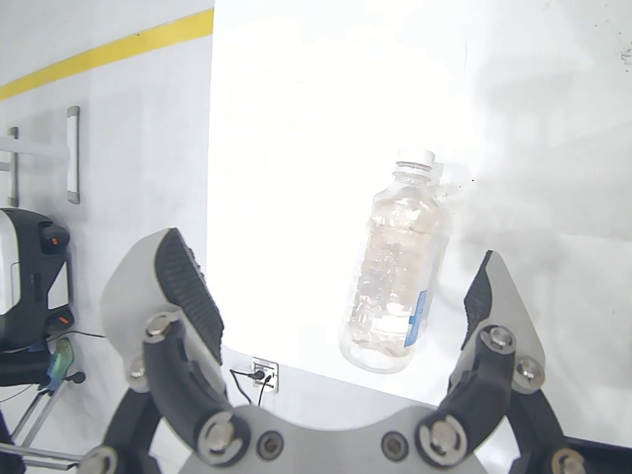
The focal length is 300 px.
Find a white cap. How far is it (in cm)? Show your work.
Position in the image: (423, 158)
Endpoints: (398, 155), (434, 161)
Size in the image = sqrt((434 - 398)^2 + (161 - 155)^2) = 36 px
Physical size ≈ 2.8 cm
Depth = focal length * physical size / size in the image = 300 * 2.8 / 36 = 23.3 cm
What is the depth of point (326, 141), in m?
0.297
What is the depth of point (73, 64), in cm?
138.3
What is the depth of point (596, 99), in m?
0.215
